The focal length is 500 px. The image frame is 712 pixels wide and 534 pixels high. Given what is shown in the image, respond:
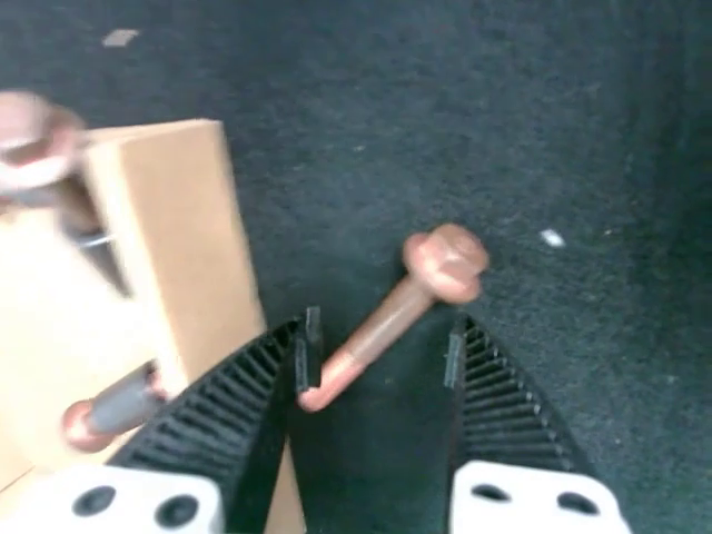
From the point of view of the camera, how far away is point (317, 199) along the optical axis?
136 mm

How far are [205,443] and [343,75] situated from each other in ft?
0.29

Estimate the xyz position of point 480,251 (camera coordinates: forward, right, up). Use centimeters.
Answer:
(12.4, 3.0, 0.4)

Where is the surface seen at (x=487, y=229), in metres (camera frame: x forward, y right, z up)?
(0.123, 0.032, 0.009)

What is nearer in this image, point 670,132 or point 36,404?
point 670,132

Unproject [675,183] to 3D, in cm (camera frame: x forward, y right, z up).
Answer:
(10.6, 6.7, 1.8)

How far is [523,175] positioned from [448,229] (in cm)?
2.1

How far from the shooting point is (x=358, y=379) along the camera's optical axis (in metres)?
0.15

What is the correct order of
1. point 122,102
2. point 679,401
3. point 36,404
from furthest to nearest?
point 36,404 > point 122,102 > point 679,401

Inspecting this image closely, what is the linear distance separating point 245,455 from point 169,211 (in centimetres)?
6.0

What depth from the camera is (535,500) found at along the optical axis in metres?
0.07

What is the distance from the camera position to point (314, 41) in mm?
122

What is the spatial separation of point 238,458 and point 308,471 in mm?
98

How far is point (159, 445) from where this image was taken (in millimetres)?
87

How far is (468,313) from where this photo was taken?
0.437 feet

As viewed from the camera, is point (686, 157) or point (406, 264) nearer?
point (686, 157)

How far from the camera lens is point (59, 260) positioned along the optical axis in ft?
0.58

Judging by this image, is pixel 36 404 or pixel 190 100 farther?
pixel 36 404

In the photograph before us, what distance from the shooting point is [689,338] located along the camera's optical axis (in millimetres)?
116

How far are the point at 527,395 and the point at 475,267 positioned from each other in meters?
0.04

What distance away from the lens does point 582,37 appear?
0.339 ft

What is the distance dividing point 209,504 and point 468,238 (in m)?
0.08

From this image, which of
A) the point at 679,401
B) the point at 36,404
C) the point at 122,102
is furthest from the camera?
the point at 36,404
